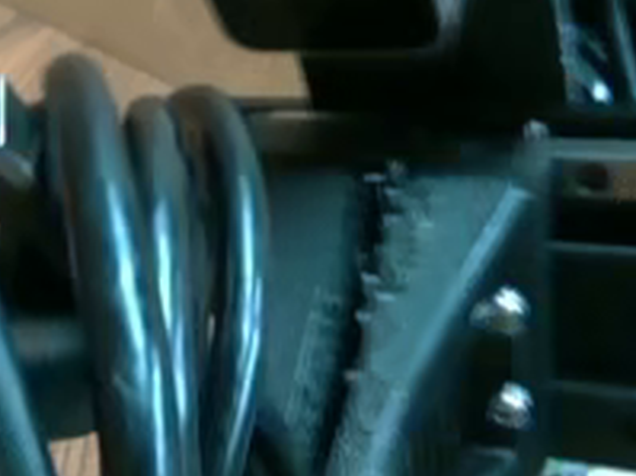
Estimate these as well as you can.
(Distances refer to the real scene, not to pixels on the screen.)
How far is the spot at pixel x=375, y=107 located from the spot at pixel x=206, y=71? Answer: Around 76.6 cm.
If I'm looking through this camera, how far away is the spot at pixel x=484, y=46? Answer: Roughly 18.5 cm.
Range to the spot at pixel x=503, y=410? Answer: I'd say 18.5 cm.
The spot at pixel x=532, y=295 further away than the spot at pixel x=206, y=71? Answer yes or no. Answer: no
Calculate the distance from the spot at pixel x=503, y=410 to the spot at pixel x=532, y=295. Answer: Just about 2.0 cm.
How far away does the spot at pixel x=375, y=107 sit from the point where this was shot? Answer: Close to 20.1 cm.
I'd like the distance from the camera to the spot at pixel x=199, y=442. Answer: Approximately 8.0 cm.
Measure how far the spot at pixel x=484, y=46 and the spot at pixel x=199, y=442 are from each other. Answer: Just about 12.1 cm.
